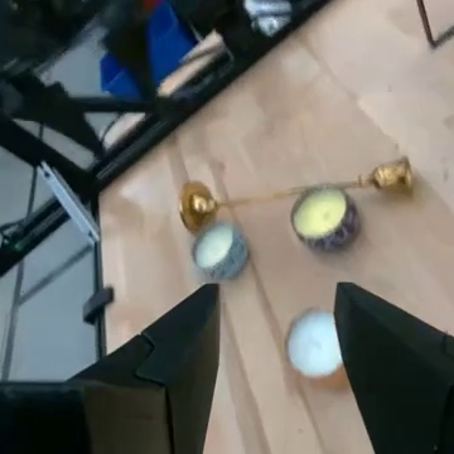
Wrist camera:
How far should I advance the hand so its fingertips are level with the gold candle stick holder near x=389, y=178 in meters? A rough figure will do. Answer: 0.27 metres
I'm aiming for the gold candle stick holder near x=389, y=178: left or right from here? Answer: right
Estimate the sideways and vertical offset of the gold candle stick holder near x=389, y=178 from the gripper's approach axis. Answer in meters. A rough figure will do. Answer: 0.13 metres to the right / 0.03 metres down
